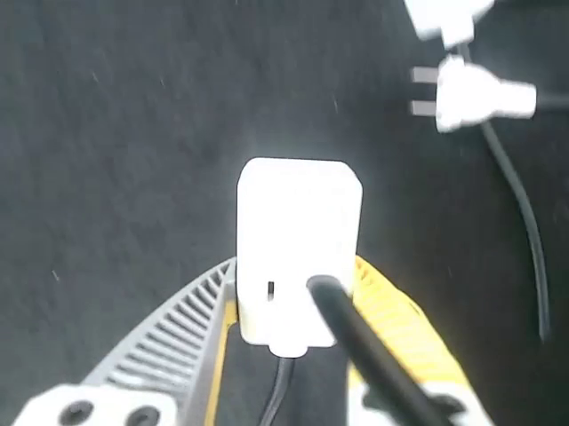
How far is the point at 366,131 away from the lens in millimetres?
177

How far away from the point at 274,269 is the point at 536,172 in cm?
13.2

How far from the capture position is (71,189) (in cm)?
19.2

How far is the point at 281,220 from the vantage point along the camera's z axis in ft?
0.34

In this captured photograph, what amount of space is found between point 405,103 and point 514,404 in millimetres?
140

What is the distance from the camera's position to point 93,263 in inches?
7.62

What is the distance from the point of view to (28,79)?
19.1 centimetres

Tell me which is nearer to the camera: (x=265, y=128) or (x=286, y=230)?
(x=286, y=230)

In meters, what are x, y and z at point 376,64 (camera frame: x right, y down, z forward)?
(0.044, -0.062, 0.175)

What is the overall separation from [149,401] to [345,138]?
135mm

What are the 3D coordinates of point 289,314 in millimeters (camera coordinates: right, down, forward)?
(4, 29, 110)

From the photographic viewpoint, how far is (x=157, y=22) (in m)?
0.18

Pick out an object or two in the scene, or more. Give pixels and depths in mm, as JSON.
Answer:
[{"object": "white socket", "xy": [298, 231], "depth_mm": 104}]

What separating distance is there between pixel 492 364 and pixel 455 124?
10.5 centimetres

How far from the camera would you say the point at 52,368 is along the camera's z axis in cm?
19.9

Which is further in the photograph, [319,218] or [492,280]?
[492,280]

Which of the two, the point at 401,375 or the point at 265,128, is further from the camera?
the point at 265,128

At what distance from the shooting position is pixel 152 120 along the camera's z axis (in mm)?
186
